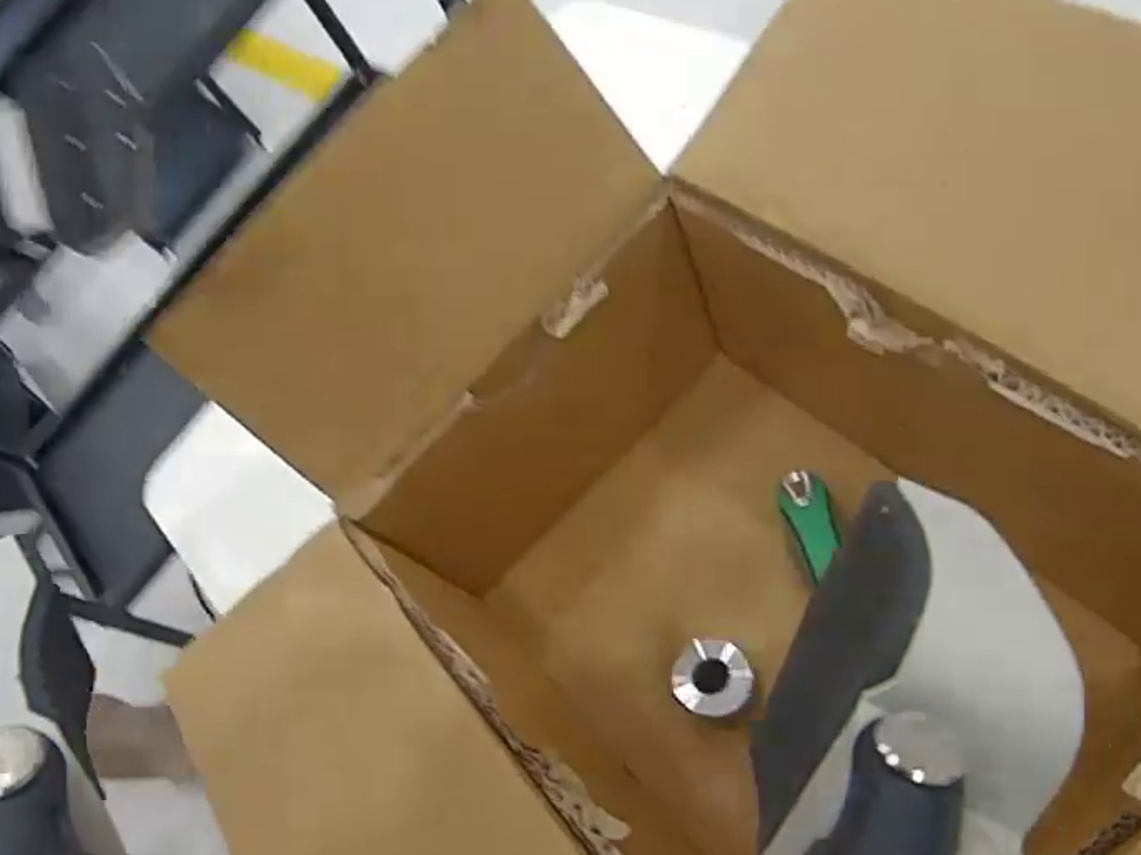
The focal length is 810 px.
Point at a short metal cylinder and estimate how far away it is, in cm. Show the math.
Position in the image: (714, 677)
Opposite edges: (707, 719), (719, 638)
Span in the image = √((719 - 707)² + (719 - 638)²) = 82 px
Actual span ≈ 3.8 cm
Depth = focal length · actual span / span in the image = 810 · 3.8 / 82 = 37.5 cm
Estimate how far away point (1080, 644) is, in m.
0.365
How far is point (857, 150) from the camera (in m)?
0.332
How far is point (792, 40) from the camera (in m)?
0.359
